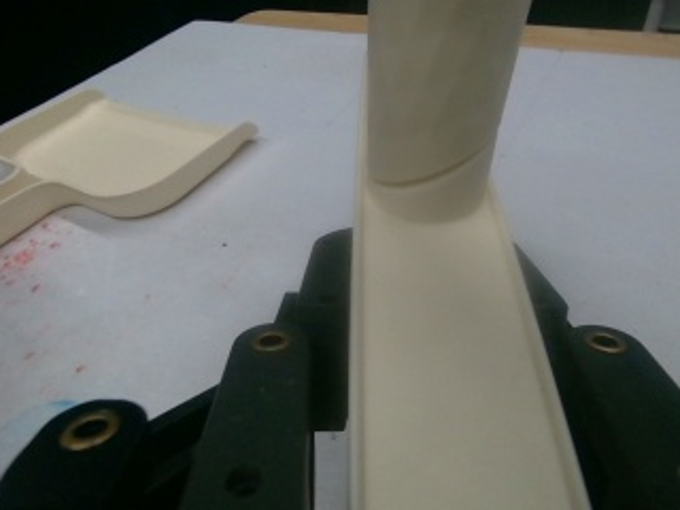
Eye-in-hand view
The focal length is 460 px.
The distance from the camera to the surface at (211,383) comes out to nineteen centimetres.
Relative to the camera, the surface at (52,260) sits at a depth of twenty-six centimetres.
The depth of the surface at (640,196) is twenty-two centimetres.
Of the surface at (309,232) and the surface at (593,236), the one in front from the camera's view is the surface at (593,236).
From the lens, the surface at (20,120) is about thirty-six centimetres away.
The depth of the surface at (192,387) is nineteen centimetres.
